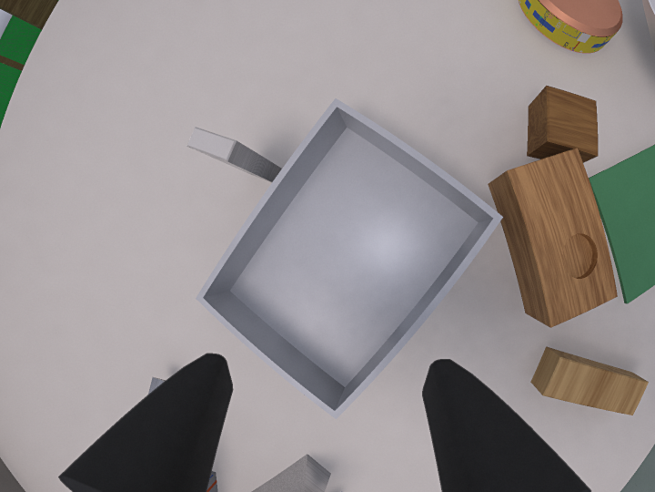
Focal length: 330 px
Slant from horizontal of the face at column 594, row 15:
0 deg
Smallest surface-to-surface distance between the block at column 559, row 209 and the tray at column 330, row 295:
1 centimetre
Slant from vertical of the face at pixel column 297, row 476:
17 deg
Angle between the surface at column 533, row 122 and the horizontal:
90 deg
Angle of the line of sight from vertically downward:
12 deg
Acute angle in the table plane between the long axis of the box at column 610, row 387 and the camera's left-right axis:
18 deg
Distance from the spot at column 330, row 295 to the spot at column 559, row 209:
15 centimetres
